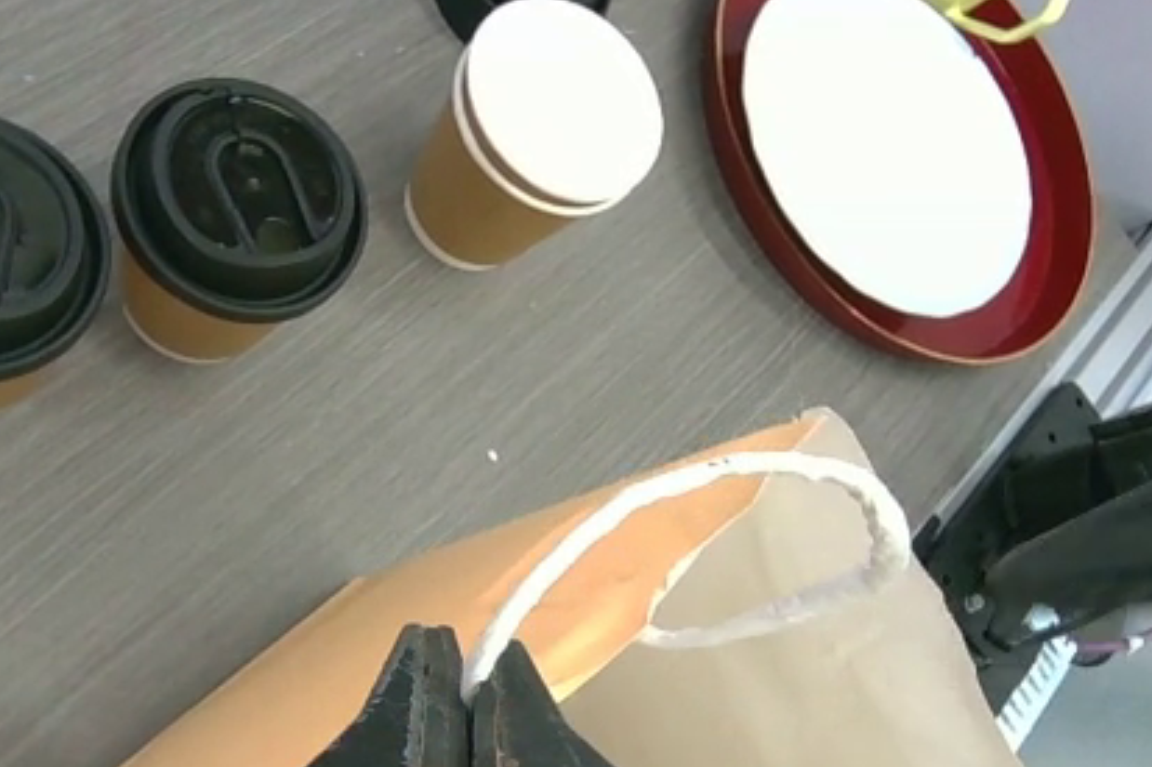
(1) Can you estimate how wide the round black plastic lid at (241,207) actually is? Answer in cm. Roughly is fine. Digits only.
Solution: 9
